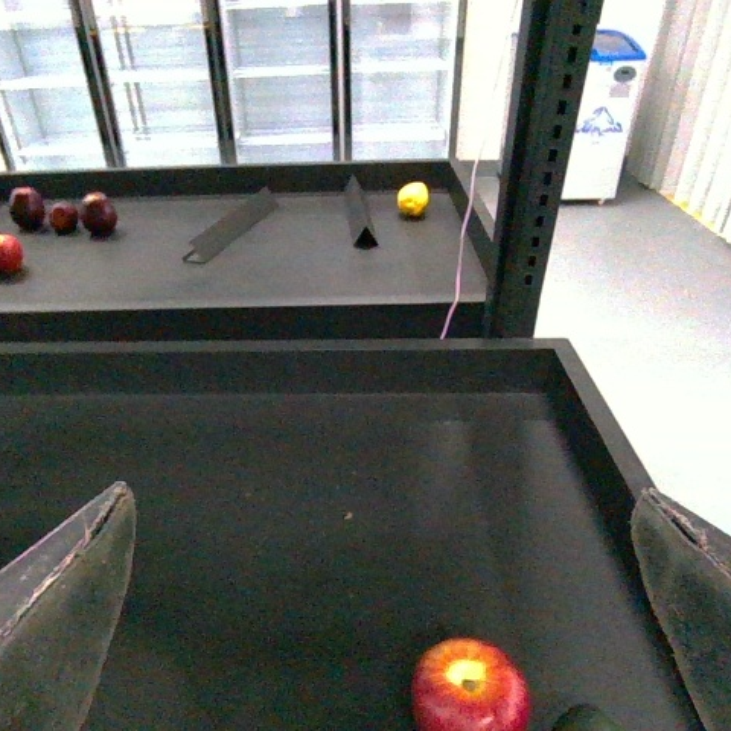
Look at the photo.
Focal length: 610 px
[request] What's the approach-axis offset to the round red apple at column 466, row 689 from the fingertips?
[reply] 0.174 m.
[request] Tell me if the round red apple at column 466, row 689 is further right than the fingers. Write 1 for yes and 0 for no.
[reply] 1
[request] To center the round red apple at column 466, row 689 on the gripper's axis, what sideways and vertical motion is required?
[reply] 0.083 m right and 0.326 m down.
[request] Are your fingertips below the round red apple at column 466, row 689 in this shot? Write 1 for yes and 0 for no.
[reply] 0.
